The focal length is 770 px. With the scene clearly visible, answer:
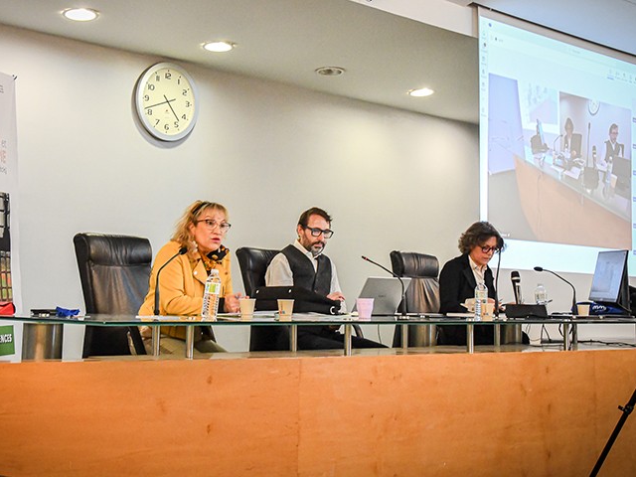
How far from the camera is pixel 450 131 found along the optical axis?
23.0 ft

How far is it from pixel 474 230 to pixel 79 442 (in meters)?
2.78

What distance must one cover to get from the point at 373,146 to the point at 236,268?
1.68 m

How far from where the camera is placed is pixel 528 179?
16.5 feet

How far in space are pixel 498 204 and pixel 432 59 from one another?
3.77 feet

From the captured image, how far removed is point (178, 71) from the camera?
17.1 ft

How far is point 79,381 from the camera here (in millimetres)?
1870

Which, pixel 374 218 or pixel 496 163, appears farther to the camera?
pixel 374 218

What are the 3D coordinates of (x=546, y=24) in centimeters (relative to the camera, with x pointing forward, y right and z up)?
(517, 151, 142)

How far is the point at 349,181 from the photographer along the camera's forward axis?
20.5 ft

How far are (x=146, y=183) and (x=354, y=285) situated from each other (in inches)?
76.0

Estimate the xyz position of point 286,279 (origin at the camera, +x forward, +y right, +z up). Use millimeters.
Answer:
(3820, -155, -204)

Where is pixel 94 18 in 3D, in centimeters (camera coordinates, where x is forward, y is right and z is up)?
(443, -128, 127)

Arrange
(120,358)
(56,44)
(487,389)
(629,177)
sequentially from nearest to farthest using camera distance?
(120,358)
(487,389)
(56,44)
(629,177)

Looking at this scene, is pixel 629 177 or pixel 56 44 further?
pixel 629 177

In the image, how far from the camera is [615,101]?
18.2 feet

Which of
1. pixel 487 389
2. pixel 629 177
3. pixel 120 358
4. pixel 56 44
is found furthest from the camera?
pixel 629 177

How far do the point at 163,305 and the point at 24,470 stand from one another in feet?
3.82

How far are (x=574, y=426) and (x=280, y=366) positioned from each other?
1.25 m

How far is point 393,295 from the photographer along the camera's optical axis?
3382mm

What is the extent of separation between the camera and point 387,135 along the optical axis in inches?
257

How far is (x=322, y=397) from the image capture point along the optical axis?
7.04 feet

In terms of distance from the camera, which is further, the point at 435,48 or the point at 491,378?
the point at 435,48
